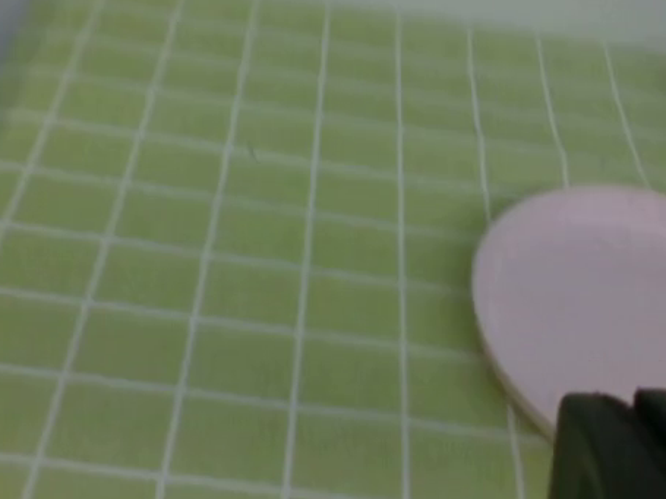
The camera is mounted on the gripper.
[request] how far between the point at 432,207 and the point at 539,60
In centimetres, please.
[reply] 16.6
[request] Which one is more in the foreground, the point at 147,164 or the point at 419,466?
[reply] point at 419,466
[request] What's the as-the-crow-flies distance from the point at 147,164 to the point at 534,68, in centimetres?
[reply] 26.0
